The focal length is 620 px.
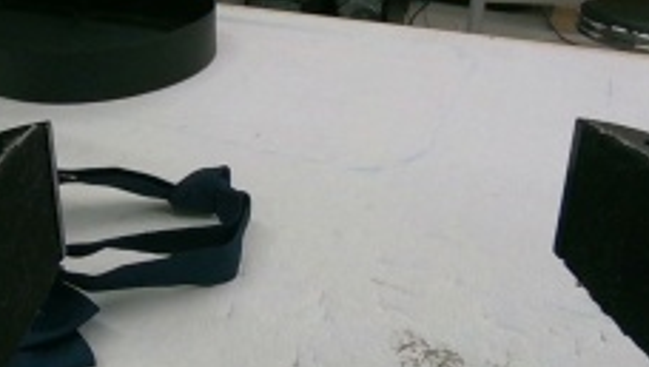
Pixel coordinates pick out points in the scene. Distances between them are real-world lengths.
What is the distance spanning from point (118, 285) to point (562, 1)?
1.921m

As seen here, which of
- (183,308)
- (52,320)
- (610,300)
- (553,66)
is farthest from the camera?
(553,66)

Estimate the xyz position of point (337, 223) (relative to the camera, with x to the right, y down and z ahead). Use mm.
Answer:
(4, 14, 233)

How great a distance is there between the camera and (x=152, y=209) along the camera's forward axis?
0.776 ft

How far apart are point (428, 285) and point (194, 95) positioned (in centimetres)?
18.1

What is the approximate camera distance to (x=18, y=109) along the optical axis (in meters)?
0.312

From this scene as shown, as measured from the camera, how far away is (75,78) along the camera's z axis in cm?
31.2

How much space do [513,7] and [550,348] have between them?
110.82 inches

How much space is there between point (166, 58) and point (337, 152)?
11.9 cm

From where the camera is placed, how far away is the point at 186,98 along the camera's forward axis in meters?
0.328

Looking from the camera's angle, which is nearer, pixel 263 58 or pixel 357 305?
pixel 357 305

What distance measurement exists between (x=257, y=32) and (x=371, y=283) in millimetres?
266

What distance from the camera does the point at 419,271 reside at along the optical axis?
21.2cm

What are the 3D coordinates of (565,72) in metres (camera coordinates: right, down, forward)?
(0.135, -0.064, 0.368)

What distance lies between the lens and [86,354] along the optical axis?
0.166 m

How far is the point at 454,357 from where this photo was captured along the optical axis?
18.1cm

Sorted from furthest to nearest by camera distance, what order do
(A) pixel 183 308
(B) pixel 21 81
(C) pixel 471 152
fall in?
(B) pixel 21 81 > (C) pixel 471 152 > (A) pixel 183 308

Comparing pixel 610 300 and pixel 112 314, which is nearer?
pixel 610 300

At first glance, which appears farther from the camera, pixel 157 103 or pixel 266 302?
pixel 157 103

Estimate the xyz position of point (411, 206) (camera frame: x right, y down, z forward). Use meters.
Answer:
(0.032, 0.008, 0.245)

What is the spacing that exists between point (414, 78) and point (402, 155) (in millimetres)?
92

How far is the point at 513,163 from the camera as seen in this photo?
0.276m

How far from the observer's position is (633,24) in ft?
3.903
